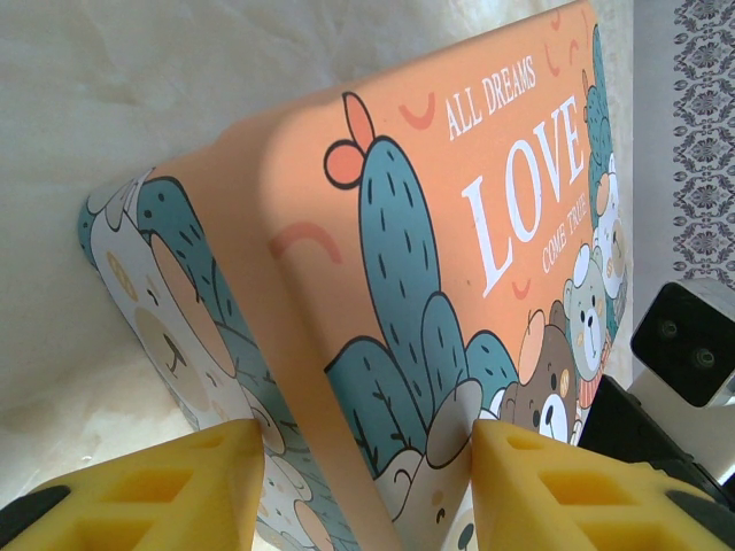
Question: How far does the point at (454, 490) sit from the box located at (459, 230)? In millimetres, please.
Answer: As the crow flies, the box located at (459, 230) to the point at (454, 490) is 51 mm.

Question: Depth to the box located at (459, 230), please. In millimetres, please.
Answer: Along the camera's viewing axis, the box located at (459, 230) is 88 mm out.

Question: depth of the point at (121, 181)
In millimetres, please.
Answer: Measured from the camera, the point at (121, 181) is 108 mm away.

Question: Is it more than 200 mm from the camera to the point at (362, 524)?
Answer: nope

Question: Depth of the point at (454, 490) from the viewer? In millimetres, please.
Answer: The distance from the camera to the point at (454, 490) is 89 mm.

Question: does the point at (517, 408) sit further than 40 mm away from the lens
Answer: yep

Question: How far does the point at (258, 336) lie from the point of view of this shot? In millimetres, please.
Answer: The scene depth at the point at (258, 336) is 71 mm.

